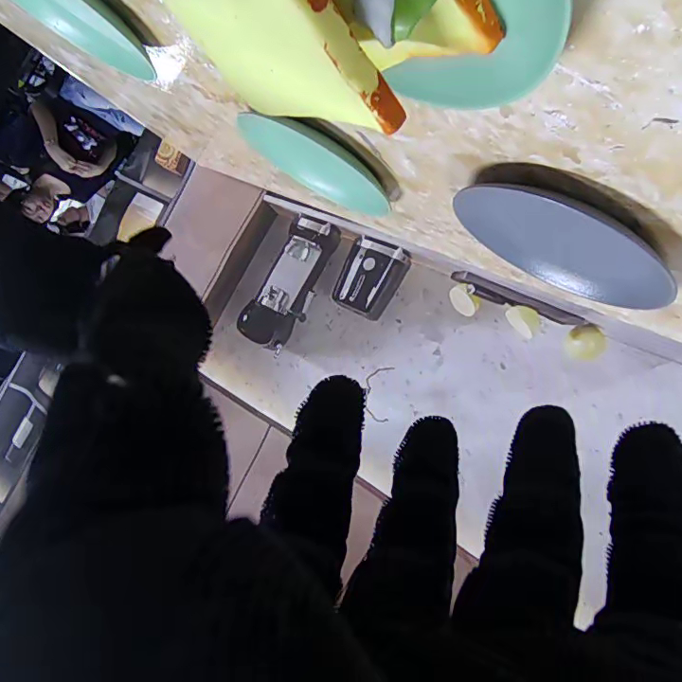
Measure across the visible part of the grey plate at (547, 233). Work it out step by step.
Actual span ≈ 17.0 cm
Edges: (457, 193), (675, 293)
Span in the image = sqrt((675 - 457)^2 + (293 - 193)^2) = 240 px
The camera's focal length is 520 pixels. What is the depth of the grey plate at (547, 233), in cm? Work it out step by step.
Distance from the camera = focal length * actual span / span in the image = 520 * 17.0 / 240 = 36.8 cm
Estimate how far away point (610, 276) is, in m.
0.41
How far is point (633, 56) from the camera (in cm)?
20.9
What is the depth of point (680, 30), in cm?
18.6
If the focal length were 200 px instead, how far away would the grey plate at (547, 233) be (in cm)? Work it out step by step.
Distance from the camera = focal length * actual span / span in the image = 200 * 17.0 / 240 = 14.2 cm
